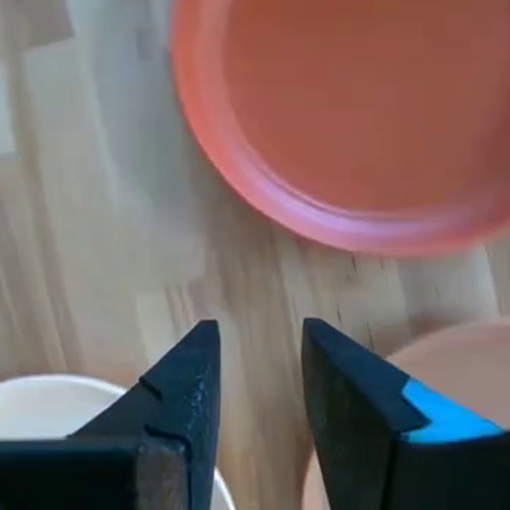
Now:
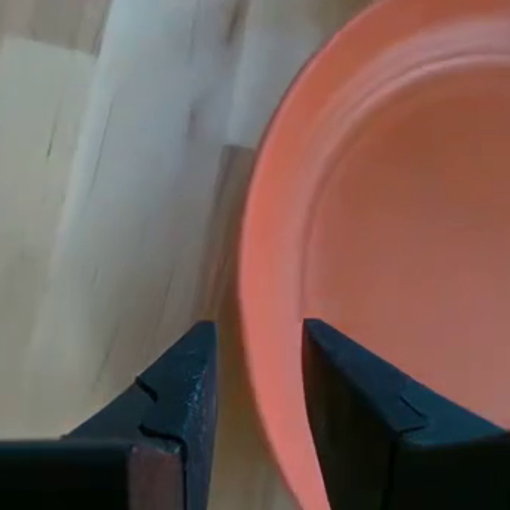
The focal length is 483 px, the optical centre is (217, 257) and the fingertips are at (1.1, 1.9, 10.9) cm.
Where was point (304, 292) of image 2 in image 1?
[245, 133]
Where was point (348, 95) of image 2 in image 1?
out of view
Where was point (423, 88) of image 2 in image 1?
out of view
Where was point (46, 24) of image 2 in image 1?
[40, 32]
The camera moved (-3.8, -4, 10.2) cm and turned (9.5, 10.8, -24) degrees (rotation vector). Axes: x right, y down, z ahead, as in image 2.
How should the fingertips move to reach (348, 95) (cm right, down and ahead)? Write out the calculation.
Match in image 1: out of view, so can't triangulate
Depth by eye ≈ 14.0 cm
Right of the camera = (x - centre x) * depth / focal length = (348 - 217) * 14.0 / 483 = 3.8 cm
Down from the camera = (y - centre y) * depth / focal length = (95 - 257) * 14.0 / 483 = -4.7 cm
Offset = (right, down, depth) - fingertips = (3.8, -4.7, 14.0) - (1.1, 1.9, 10.9) = (2.7, -6.6, 3.1) cm
Is that point where the fingertips would close? no
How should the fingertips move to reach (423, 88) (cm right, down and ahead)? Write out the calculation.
Match in image 1: out of view, so can't triangulate
Depth by eye ≈ 15.1 cm
Right of the camera = (x - centre x) * depth / focal length = (423 - 217) * 15.1 / 483 = 6.4 cm
Down from the camera = (y - centre y) * depth / focal length = (88 - 257) * 15.1 / 483 = -5.3 cm
Offset = (right, down, depth) - fingertips = (6.4, -5.3, 15.1) - (1.1, 1.9, 10.9) = (5.3, -7.2, 4.2) cm
Is that point where the fingertips would close? no
